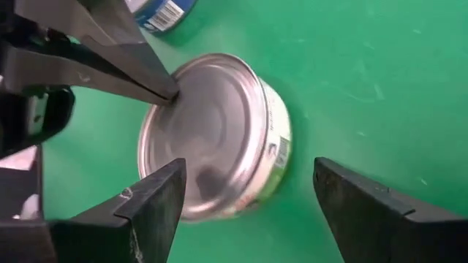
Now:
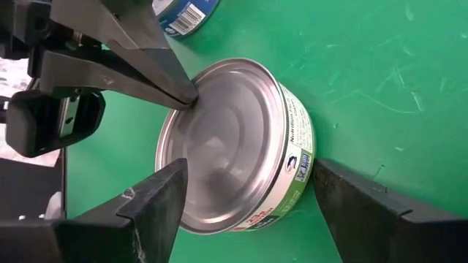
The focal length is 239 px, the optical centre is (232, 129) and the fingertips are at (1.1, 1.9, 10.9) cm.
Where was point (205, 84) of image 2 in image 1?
[185, 78]
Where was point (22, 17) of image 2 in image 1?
out of view
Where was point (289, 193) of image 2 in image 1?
[270, 178]
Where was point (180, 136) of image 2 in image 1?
[161, 133]
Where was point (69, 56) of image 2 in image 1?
[38, 53]
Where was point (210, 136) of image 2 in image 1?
[192, 131]
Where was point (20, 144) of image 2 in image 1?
out of view
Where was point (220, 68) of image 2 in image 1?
[200, 62]
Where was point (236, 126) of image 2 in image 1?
[217, 120]
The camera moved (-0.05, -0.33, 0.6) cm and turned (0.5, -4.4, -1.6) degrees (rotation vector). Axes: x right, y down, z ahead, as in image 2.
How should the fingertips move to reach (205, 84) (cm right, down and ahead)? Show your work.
Same point in image 1: (185, 78)
Lens distortion: small
Without the rotation = (185, 78) rotated by (-0.5, 4.4, 1.6) degrees = (205, 80)
Shift in y = 80 − 84 = -4 px, too small to triangulate
Depth ≈ 13.8 cm
Right of the camera = (x − centre x) × depth ÷ focal length = (205 − 232) × 13.8 ÷ 239 = -1.6 cm
Down from the camera = (y − centre y) × depth ÷ focal length = (84 − 129) × 13.8 ÷ 239 = -2.6 cm
From the fingertips = (right, down, depth) − fingertips = (-1.6, -2.6, 13.8) − (1.1, 1.9, 10.9) = (-2.7, -4.5, 2.9) cm
Would the fingertips close on that exact spot? no
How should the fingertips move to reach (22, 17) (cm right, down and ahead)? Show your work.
Same point in image 1: out of view, so can't triangulate
Depth ≈ 11.8 cm
Right of the camera = (x − centre x) × depth ÷ focal length = (22 − 232) × 11.8 ÷ 239 = -10.4 cm
Down from the camera = (y − centre y) × depth ÷ focal length = (17 − 129) × 11.8 ÷ 239 = -5.5 cm
From the fingertips = (right, down, depth) − fingertips = (-10.4, -5.5, 11.8) − (1.1, 1.9, 10.9) = (-11.5, -7.4, 0.9) cm
Would the fingertips close on that exact spot? no
